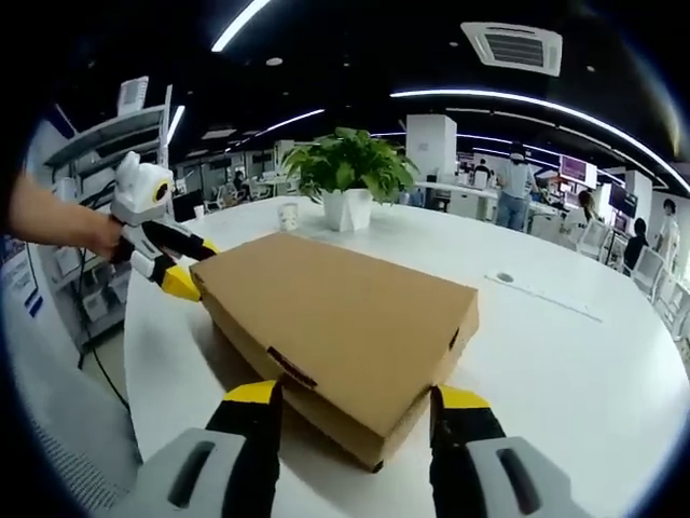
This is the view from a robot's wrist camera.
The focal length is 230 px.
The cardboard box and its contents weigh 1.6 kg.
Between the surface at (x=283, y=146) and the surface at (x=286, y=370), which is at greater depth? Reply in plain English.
Between the surface at (x=283, y=146) and the surface at (x=286, y=370), the greater distance from the camera belongs to the surface at (x=283, y=146).
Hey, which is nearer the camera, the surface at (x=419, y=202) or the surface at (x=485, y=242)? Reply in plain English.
Of the two, the surface at (x=419, y=202) and the surface at (x=485, y=242), the one nearest the camera is the surface at (x=485, y=242).
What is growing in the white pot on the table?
A leafy green plant
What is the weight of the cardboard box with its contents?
1.6 kg
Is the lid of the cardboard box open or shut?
Shut
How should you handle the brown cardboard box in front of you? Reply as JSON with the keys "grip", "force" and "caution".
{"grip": "hold it by opposite sides", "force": "gentle but firm", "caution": "avoid crushing the cardboard and keep it level"}
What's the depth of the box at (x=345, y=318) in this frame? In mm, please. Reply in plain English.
The box at (x=345, y=318) appears at a camera distance of 135 mm.
